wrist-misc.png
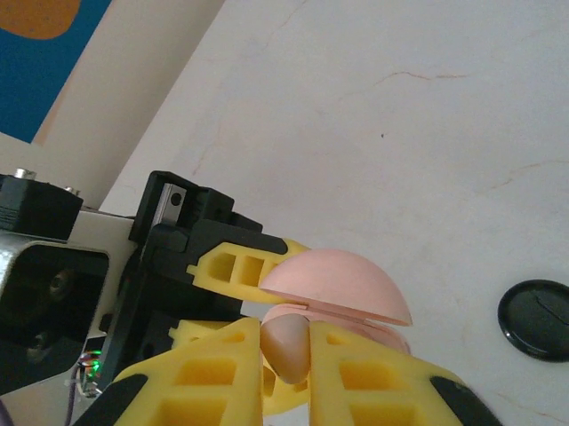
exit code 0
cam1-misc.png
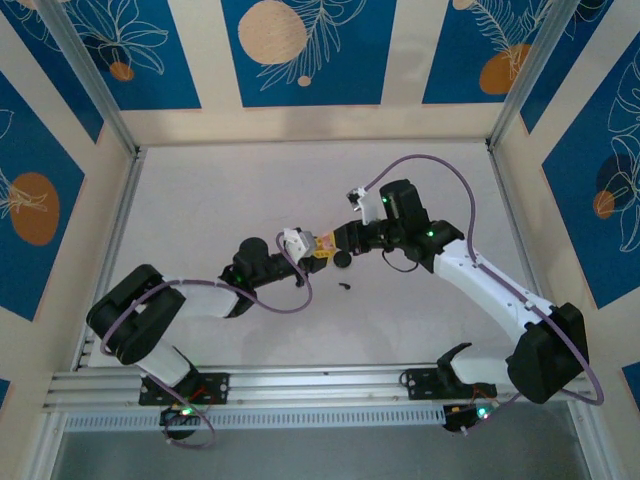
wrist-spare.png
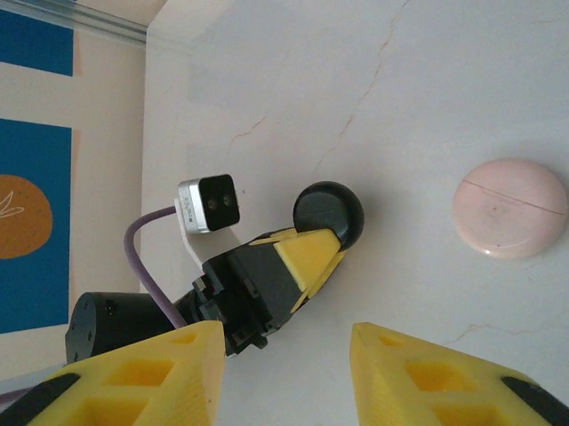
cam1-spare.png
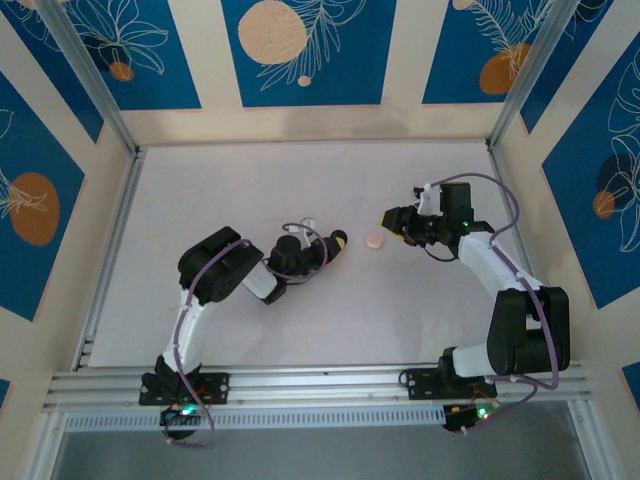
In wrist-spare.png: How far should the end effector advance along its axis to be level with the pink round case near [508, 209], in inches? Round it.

around 3 inches

